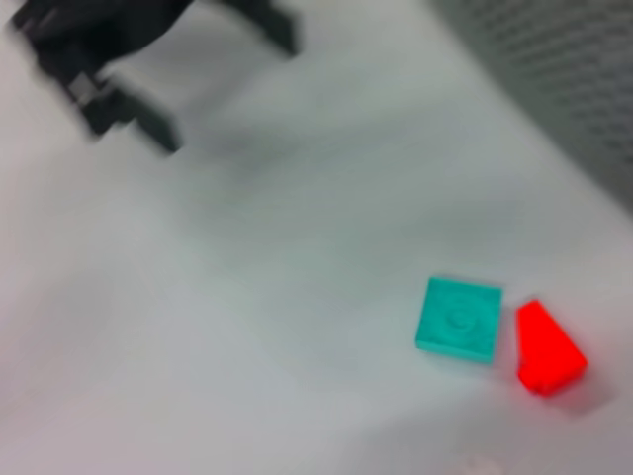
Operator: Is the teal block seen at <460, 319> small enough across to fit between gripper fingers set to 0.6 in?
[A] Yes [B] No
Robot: B
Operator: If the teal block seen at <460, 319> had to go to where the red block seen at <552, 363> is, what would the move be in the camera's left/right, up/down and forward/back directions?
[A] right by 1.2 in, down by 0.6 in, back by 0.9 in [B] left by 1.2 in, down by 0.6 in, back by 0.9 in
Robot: A
